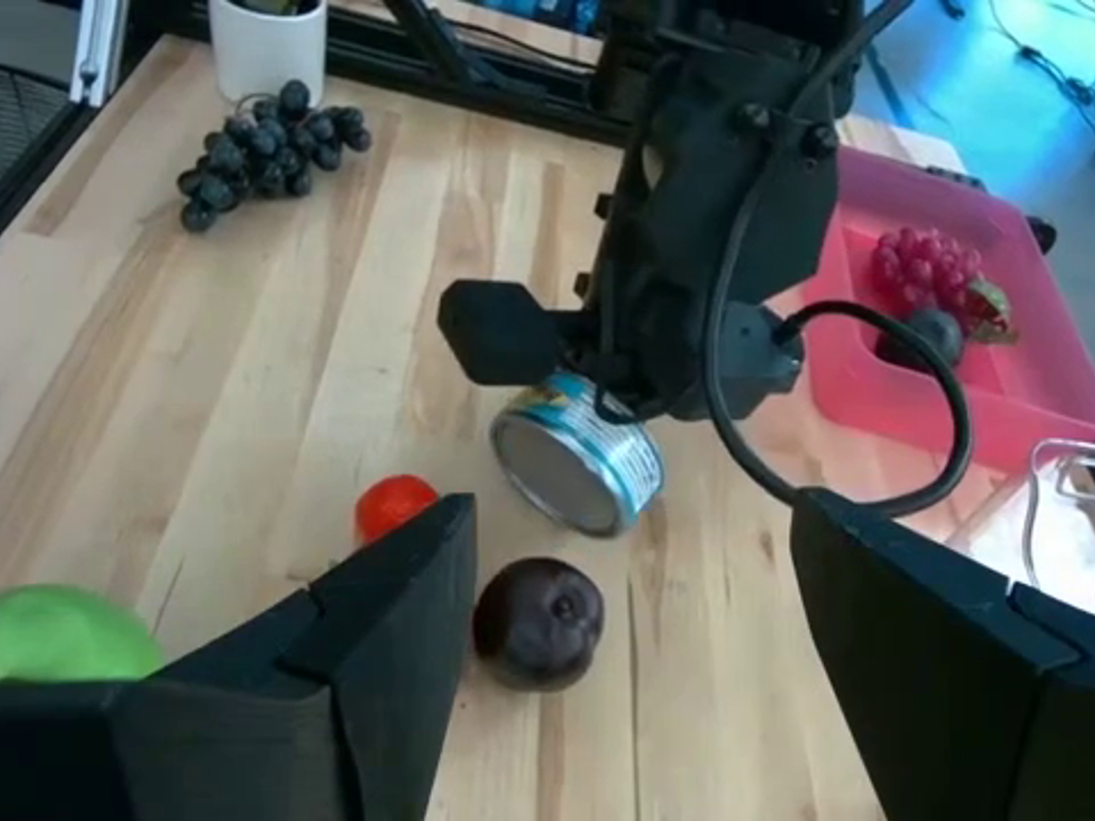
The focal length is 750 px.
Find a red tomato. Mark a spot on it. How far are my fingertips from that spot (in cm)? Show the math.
Where the fingertips would meet: at (652, 530), depth ≈ 10.9 cm
Red tomato: at (398, 498), depth ≈ 34.2 cm
Ahead = object depth − fingertip depth = 34.2 − 10.9 = 23.3 cm
Right of the fingertips ≈ -9.4 cm
Down from the fingertips ≈ 2.5 cm
Total distance = √(ahead² + right² + down²) = √(23.3² + (-9.4)² + 2.5²) = 25.2 cm
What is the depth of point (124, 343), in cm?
38.7
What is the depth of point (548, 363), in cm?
32.2
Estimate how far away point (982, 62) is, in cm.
361.2
